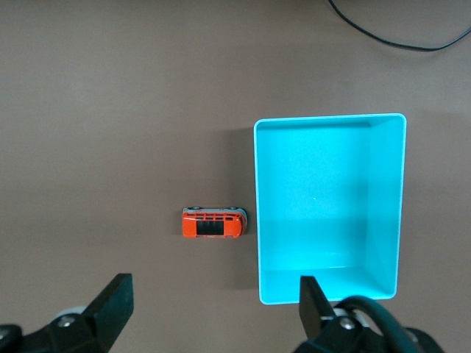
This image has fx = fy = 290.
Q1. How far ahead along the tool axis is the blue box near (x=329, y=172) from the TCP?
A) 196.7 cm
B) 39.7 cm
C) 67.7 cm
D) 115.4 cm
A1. B) 39.7 cm

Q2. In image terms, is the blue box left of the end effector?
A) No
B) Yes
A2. A) No

